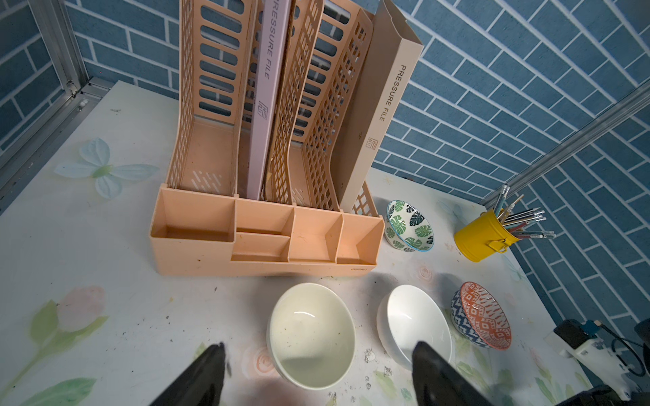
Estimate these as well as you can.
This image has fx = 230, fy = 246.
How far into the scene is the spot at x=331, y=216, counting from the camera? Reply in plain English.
The photo places the spot at x=331, y=216 at a depth of 357 mm.
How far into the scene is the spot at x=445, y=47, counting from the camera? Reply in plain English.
The photo places the spot at x=445, y=47 at a depth of 462 mm.
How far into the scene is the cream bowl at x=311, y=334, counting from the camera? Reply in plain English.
The photo places the cream bowl at x=311, y=334 at a depth of 326 mm.
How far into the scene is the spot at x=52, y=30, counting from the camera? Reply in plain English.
The photo places the spot at x=52, y=30 at a depth of 380 mm.
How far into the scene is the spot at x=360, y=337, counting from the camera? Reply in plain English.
The photo places the spot at x=360, y=337 at a depth of 356 mm.
